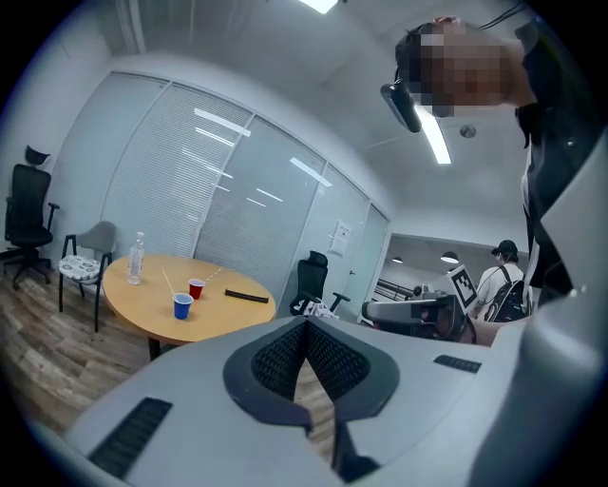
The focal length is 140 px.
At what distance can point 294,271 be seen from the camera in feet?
5.90

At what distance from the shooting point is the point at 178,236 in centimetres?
110.8

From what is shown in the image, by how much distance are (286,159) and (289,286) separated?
1.56m

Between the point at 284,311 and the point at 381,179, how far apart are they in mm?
2910

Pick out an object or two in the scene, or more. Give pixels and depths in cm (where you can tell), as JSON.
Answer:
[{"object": "blue cup", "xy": [181, 306], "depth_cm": 38.7}, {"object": "table", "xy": [152, 285]}]

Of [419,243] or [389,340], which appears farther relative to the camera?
[419,243]

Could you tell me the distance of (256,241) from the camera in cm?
151.0

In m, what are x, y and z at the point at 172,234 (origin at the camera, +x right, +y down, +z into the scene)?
(-1.237, -0.092, 1.076)

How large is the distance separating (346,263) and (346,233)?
0.50 metres

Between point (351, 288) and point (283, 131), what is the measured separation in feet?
8.54

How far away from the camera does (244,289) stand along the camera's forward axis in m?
0.91

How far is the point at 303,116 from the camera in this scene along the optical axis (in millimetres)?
1543

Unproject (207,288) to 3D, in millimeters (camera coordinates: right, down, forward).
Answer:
(-545, 253, 708)

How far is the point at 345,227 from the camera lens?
84.33 inches

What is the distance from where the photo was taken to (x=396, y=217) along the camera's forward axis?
2.87 metres

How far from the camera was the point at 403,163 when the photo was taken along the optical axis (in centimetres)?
235.7

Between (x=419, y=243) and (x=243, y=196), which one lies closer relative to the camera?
(x=243, y=196)

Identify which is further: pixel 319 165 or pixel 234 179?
pixel 319 165
